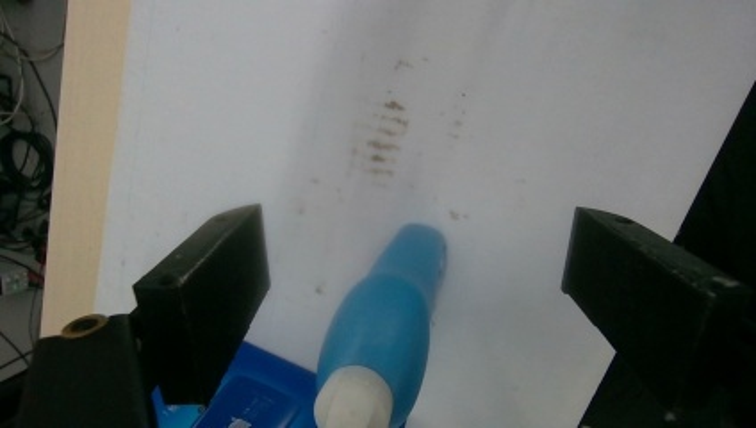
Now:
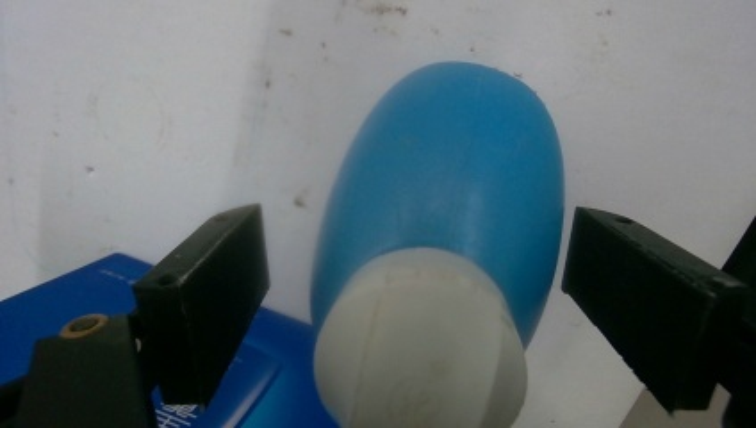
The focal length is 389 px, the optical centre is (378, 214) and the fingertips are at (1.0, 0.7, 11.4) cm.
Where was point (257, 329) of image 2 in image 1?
[285, 376]
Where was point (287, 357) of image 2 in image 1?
[304, 401]
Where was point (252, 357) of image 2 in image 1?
[282, 401]
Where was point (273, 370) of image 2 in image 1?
[295, 409]
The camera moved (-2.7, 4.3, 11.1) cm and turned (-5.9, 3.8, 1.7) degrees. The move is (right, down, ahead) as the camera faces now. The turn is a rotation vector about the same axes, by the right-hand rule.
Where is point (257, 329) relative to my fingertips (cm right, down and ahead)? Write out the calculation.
In image 1: (285, 376)
Lens distortion: small, but the point shifts too little to triangulate reliably
Estimated depth: about 25.7 cm
Right of the camera = (x - centre x) * depth / focal length = (257 - 378) * 25.7 / 389 = -8.0 cm
Down from the camera = (y - centre y) * depth / focal length = (329 - 214) * 25.7 / 389 = 7.6 cm
Offset = (right, down, depth) - fingertips = (-8.0, 7.6, 25.7) - (1.0, 0.7, 11.4) = (-9.0, 6.9, 14.3) cm
Is that point where the fingertips would close? no
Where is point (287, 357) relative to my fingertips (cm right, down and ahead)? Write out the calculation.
In image 1: (304, 401)
Lens distortion: small
With the camera's turn undone = (304, 401) rotated by (5.9, -3.8, -1.7) degrees = (286, 358)
Shift in x = 286 - 287 = -1 px, too small to triangulate
Estimated depth: about 24.3 cm
Right of the camera = (x - centre x) * depth / focal length = (287 - 378) * 24.3 / 389 = -5.7 cm
Down from the camera = (y - centre y) * depth / focal length = (357 - 214) * 24.3 / 389 = 8.9 cm
Offset = (right, down, depth) - fingertips = (-5.7, 8.9, 24.3) - (1.0, 0.7, 11.4) = (-6.7, 8.2, 12.9) cm
Is that point where the fingertips would close? no
